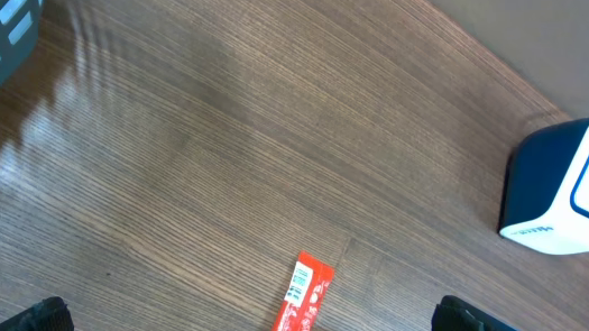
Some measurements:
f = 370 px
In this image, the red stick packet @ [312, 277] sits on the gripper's right.
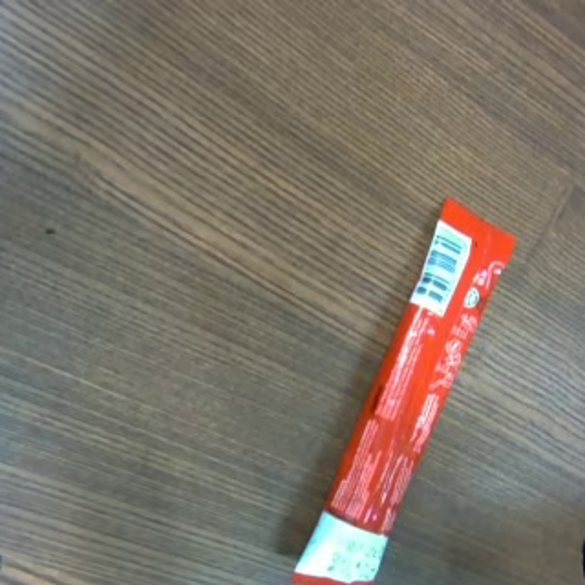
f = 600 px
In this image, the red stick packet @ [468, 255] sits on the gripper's right.
